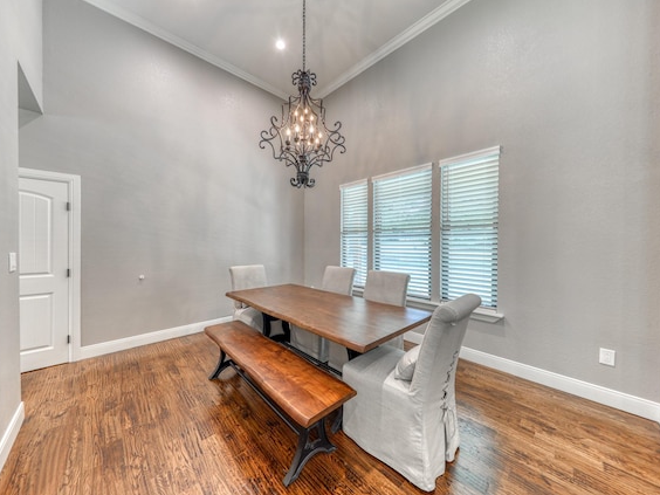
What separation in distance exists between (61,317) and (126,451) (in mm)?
1966

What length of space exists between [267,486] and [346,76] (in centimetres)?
494

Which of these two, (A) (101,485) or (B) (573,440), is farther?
(B) (573,440)

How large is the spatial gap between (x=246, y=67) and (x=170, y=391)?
4380 millimetres

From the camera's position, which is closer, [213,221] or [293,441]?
[293,441]

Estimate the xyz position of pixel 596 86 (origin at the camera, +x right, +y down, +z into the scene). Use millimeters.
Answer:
(2168, -1320, 2235)

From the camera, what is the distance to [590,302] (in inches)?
89.2

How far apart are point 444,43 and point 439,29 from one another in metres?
0.20

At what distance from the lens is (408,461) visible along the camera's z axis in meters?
1.46

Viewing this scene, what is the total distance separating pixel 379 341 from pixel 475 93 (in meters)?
2.87

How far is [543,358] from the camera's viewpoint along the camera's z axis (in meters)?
2.48

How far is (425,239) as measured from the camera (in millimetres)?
3334

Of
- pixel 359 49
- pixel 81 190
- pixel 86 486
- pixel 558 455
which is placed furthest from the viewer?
pixel 359 49

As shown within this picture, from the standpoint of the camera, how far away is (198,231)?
3680 mm

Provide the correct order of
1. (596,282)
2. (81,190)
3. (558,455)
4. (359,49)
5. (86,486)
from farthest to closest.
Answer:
(359,49) > (81,190) > (596,282) > (558,455) > (86,486)

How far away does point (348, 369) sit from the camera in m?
1.74

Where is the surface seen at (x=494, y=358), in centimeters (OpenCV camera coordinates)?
(168, 114, 275)

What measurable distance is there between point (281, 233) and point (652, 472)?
446 cm

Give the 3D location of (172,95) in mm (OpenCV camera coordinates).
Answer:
(-2130, -2043, 3418)

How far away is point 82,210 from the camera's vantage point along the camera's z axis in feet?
9.05

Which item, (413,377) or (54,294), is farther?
(54,294)

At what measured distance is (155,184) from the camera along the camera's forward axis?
3283 millimetres

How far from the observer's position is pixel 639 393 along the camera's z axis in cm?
208
